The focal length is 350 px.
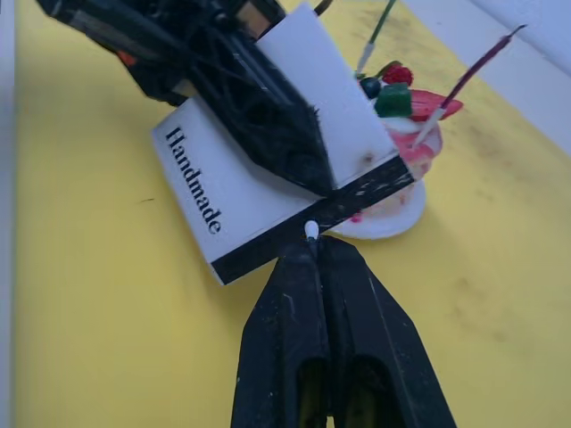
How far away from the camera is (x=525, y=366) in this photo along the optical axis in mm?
211

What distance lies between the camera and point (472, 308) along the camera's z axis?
0.746 feet

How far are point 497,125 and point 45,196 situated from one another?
16.97 inches

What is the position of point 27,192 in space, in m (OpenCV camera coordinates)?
(-0.155, -0.011, 0.209)

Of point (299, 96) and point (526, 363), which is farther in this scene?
point (526, 363)

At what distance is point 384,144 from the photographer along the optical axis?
4.80 inches

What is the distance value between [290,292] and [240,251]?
0.239 feet

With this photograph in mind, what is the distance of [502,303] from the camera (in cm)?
23.6

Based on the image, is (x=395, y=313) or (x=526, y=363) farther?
(x=526, y=363)

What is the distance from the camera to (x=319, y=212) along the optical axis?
130 millimetres

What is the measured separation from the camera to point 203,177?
0.490ft

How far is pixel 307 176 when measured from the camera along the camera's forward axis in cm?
12.5

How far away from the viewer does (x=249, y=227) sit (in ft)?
0.458

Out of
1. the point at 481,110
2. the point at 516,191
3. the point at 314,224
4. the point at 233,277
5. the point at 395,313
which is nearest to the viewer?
the point at 395,313

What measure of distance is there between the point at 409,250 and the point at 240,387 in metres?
0.213

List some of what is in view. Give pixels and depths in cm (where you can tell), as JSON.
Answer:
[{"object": "match", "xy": [311, 232], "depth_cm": 10.8}, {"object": "matchbox", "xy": [277, 192], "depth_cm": 13.5}, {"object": "red candle", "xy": [472, 71]}]

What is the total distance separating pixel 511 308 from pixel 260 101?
22.4 cm

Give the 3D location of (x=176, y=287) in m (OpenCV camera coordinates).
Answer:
(-0.059, 0.042, 0.192)
